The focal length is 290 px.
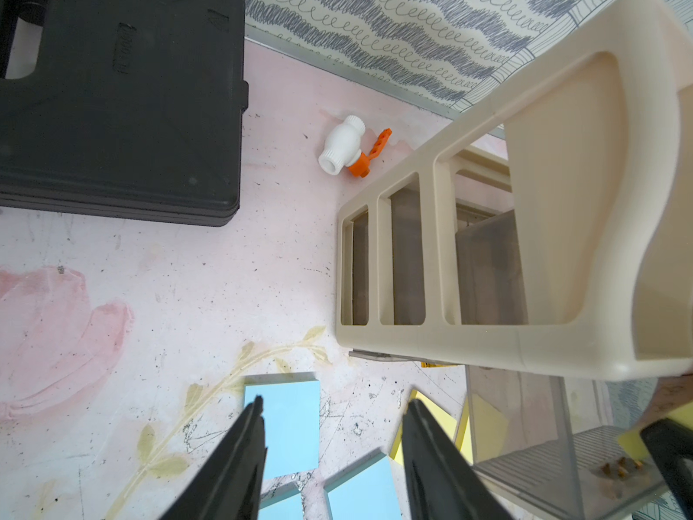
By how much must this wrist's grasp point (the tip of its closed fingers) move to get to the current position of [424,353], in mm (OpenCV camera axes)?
(57, 11, 107)

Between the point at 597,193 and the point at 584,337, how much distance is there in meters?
0.060

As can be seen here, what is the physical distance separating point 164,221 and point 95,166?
0.068 m

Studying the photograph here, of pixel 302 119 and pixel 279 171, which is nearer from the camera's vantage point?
pixel 279 171

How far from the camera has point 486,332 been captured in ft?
0.538

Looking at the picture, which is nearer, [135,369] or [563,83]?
[563,83]

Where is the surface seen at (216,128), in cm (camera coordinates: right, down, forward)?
(-11.4, -10.8, 24.8)

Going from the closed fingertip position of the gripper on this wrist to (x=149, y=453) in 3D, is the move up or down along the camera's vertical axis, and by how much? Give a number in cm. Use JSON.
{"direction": "down", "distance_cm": 10.1}

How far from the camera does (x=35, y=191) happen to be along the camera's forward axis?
19.3 cm

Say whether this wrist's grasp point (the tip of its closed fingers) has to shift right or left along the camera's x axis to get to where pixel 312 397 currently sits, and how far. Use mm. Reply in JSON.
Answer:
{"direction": "left", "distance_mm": 32}

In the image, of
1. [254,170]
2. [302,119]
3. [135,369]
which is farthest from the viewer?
[302,119]

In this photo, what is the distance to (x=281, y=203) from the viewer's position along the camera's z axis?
1.101 ft

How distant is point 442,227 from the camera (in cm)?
21.0

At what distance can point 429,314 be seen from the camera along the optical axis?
20.2 cm

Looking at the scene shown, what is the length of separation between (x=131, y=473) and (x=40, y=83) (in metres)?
0.282

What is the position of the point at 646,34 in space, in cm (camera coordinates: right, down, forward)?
(12.5, -8.8, 12.5)

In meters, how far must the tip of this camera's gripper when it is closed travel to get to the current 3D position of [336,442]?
0.260

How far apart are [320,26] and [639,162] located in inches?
15.71

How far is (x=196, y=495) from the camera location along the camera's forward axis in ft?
0.199

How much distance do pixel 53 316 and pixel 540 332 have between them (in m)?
0.334

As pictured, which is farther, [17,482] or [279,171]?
[279,171]

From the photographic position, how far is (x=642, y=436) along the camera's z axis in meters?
0.161

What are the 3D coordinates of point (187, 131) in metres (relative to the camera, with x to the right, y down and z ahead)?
(-0.133, -0.101, 0.236)

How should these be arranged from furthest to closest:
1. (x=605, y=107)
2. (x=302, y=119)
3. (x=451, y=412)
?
(x=451, y=412) → (x=302, y=119) → (x=605, y=107)

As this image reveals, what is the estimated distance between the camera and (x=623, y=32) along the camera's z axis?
129mm

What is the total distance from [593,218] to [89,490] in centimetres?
36.5

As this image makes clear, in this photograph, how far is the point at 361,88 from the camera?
17.03 inches
